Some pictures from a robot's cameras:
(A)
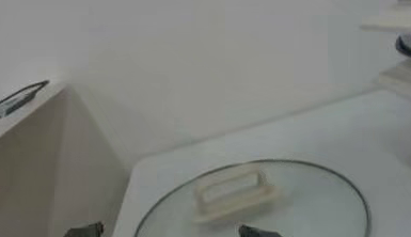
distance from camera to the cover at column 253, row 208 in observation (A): 45.1cm
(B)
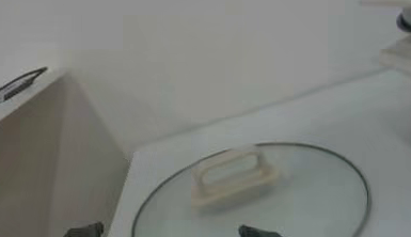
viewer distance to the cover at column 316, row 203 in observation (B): 39.8cm
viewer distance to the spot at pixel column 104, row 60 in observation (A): 65.4cm
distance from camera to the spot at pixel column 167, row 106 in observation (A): 69.0cm
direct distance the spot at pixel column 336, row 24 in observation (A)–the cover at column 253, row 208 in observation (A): 38.4cm
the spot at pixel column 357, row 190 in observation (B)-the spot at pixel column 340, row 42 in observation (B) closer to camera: the spot at pixel column 357, row 190 in observation (B)
